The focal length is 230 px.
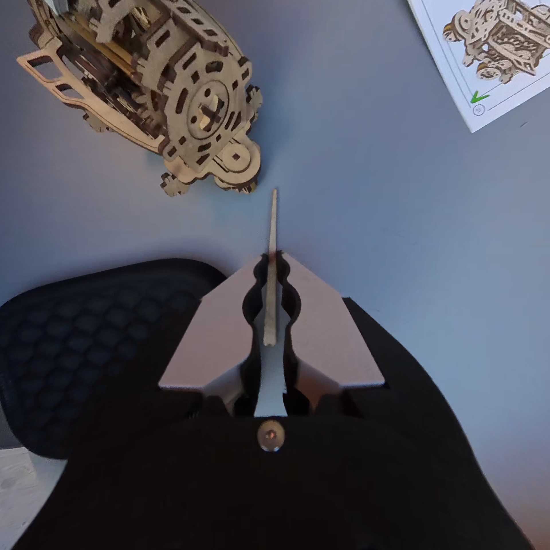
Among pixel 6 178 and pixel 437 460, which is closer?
pixel 437 460

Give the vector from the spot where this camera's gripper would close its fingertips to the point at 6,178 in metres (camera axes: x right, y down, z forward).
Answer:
(-0.190, -0.056, 0.011)

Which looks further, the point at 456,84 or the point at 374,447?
the point at 456,84

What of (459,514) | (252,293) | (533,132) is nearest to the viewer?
(459,514)

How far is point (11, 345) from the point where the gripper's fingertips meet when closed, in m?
0.185

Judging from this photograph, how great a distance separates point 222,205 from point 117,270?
8.0cm

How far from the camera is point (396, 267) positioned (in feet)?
0.493

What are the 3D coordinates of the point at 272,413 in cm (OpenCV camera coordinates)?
(-0.2, 9.9, 16.6)

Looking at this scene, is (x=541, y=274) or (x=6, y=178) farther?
(x=6, y=178)

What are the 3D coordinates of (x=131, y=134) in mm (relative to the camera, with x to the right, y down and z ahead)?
(-60, -59, 97)

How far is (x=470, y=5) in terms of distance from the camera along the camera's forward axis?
131 millimetres

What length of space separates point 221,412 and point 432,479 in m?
0.046

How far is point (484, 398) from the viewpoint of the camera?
15.3cm

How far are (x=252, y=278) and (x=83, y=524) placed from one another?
8.4cm

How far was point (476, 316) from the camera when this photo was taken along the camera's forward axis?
14.9 cm

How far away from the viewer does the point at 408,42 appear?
0.451 feet

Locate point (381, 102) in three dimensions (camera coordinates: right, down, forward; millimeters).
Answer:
(66, -106, 142)

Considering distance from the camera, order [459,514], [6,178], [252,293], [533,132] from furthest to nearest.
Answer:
1. [6,178]
2. [533,132]
3. [252,293]
4. [459,514]

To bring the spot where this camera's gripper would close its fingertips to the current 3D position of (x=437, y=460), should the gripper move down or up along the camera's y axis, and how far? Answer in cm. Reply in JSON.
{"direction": "down", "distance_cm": 5.3}

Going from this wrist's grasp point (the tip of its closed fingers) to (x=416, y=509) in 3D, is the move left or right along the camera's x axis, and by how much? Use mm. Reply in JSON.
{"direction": "right", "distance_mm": 26}

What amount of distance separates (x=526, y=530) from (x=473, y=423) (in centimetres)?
8.5

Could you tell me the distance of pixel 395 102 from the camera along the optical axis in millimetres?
141

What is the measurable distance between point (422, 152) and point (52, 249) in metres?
0.259

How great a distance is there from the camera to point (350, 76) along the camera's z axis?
0.142 m

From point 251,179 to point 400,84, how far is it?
111 millimetres

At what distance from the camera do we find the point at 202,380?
0.214 ft

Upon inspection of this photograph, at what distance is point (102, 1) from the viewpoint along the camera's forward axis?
77 millimetres
